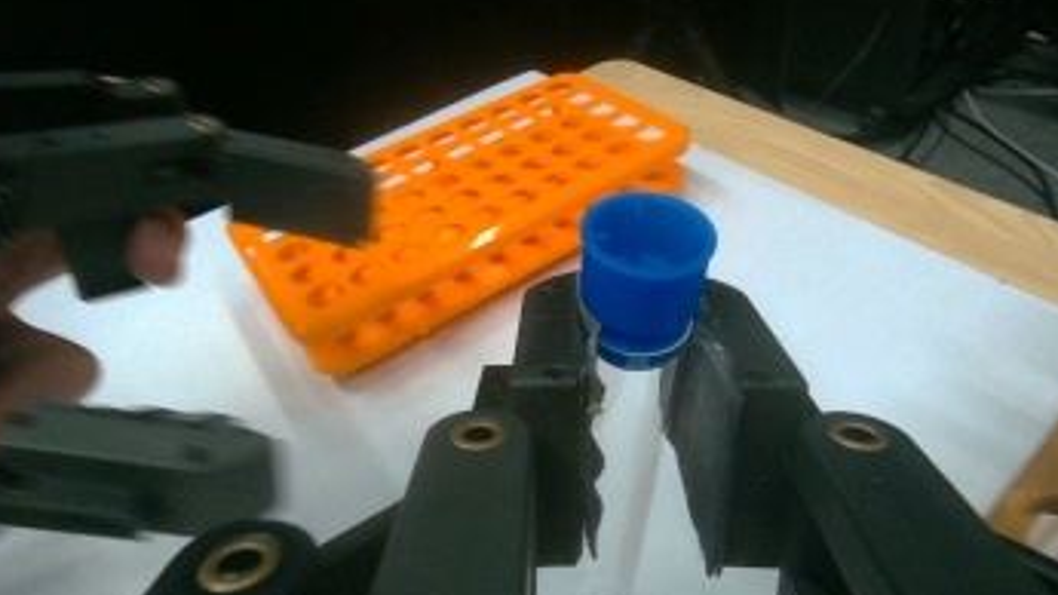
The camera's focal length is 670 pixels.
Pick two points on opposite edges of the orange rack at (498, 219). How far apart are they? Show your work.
Physical size: about 23.7 cm
Edges: (273, 308), (652, 114)
Apparent size = sqrt((652 - 273)^2 + (308 - 114)^2) = 426 px
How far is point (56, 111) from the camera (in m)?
0.17
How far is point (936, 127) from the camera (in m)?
1.58
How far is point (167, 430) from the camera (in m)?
0.11
